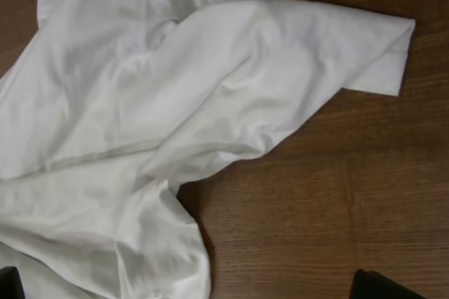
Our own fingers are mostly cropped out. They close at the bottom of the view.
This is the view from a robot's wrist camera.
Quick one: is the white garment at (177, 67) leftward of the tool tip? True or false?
true
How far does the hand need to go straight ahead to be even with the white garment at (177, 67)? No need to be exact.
Close to 0.18 m.
